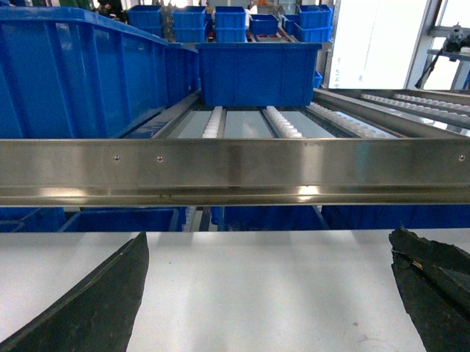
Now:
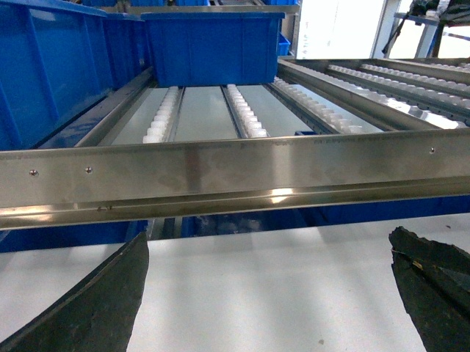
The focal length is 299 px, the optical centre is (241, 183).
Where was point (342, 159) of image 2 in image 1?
[376, 161]
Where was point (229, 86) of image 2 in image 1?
[268, 107]
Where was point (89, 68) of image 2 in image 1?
[153, 86]
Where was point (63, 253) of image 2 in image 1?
[124, 236]
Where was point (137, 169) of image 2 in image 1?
[199, 160]
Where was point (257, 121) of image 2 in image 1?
[297, 132]
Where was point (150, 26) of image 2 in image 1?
[202, 54]
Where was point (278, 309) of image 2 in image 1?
[315, 294]
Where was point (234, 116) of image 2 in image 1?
[275, 130]
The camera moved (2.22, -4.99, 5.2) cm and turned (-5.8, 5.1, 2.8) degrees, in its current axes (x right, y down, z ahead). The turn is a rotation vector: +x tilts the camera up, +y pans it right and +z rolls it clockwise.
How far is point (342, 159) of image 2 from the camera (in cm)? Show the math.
In image 1: (376, 161)
Lens distortion: small
With the camera's turn undone = (376, 161) rotated by (5.8, -5.1, -2.8) degrees = (345, 126)
Shift in y = 126 - 159 = -33 px
Pixels from centre = 126 - 183 = -57 px
Depth = (focal length * move down - pixels from centre * move ahead) / shift = (299 * (-4.99) - (-57) * 5.2) / (-33) = (-1492.01 - (-296.4)) / (-33) = -1195.61 / (-33) = 36.2 cm
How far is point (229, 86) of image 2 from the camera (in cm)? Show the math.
In image 1: (268, 107)
Lens distortion: small
With the camera's turn undone = (268, 107) rotated by (5.8, -5.1, -2.8) degrees = (237, 74)
Shift in y = 74 - 86 = -12 px
Pixels from centre = 74 - 183 = -109 px
Depth = (focal length * move down - pixels from centre * move ahead) / shift = (299 * (-4.99) - (-109) * 5.2) / (-12) = (-1492.01 - (-566.8)) / (-12) = -925.21 / (-12) = 77.1 cm
